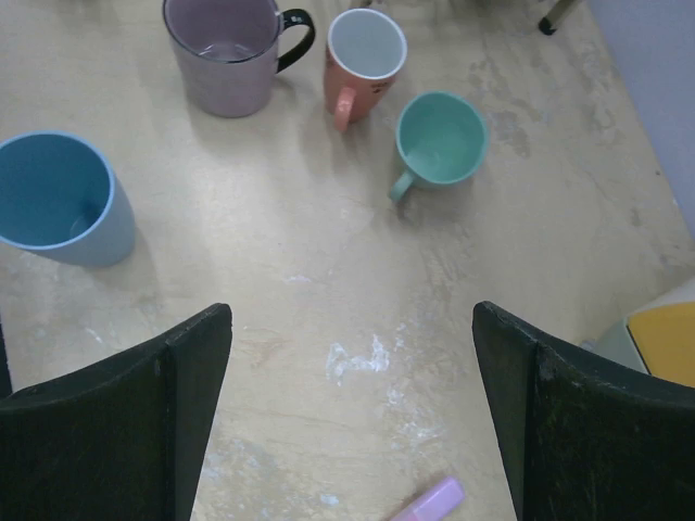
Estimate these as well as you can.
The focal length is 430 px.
If my eyes are on the blue cup at (442, 130) and I'm where the camera is, should I glance right or left to spot the black handle at (293, 16)?
Answer: left
If the robot grabbed the black handle at (293, 16) when it meant to grab the blue cup at (442, 130), did it err to the right or left?
Answer: left
Suppose a haze effect is added that grows stronger toward the top of the picture; which of the pale mug at (367, 46) or the blue cup at (442, 130) looks hazier?
Answer: the pale mug
Which of the pale mug at (367, 46) or the blue cup at (442, 130) would a wiper moving downward from the image's top border reach sooner?
Answer: the pale mug
